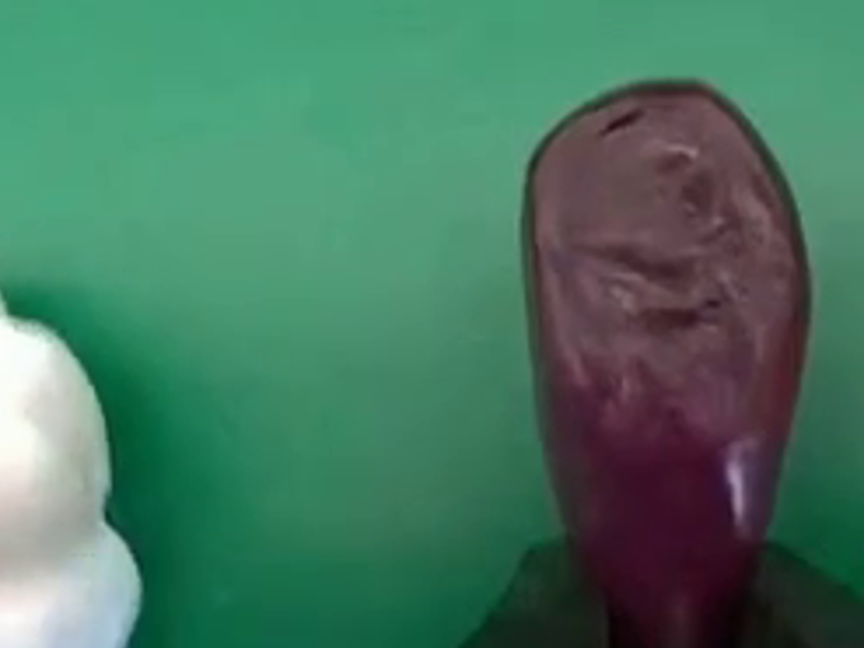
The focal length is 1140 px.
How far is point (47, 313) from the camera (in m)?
0.126
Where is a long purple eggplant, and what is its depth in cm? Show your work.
Pixel: (669, 288)
Opposite edges: (545, 426), (792, 405)
Apparent size = √((792 − 545)² + (426 − 405)²) = 248 px
True size ≈ 2.0 cm
Distance = focal length × true size ÷ apparent size = 1140 × 2.0 ÷ 248 = 9.2 cm
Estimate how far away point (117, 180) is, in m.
0.126
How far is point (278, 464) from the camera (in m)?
0.123
